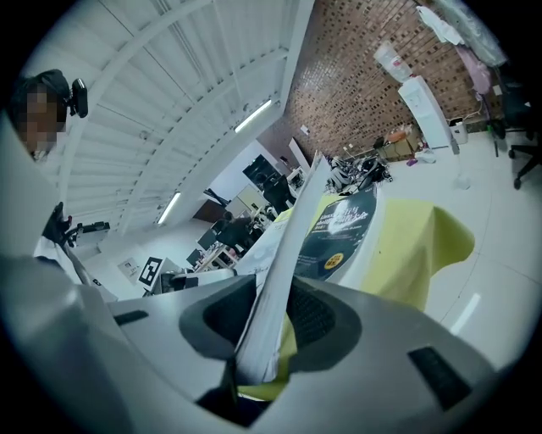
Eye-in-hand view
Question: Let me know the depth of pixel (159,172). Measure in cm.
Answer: Approximately 232.5 centimeters.

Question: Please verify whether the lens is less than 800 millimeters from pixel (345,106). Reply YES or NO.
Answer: NO.

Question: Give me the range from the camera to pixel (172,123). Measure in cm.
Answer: Approximately 162.5 centimeters.

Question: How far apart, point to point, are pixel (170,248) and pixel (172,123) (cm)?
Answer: Approximately 360.1 centimeters.

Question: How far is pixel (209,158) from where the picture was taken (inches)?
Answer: Approximately 136.5 inches.

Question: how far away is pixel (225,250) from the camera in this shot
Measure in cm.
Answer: Approximately 270.9 centimeters.

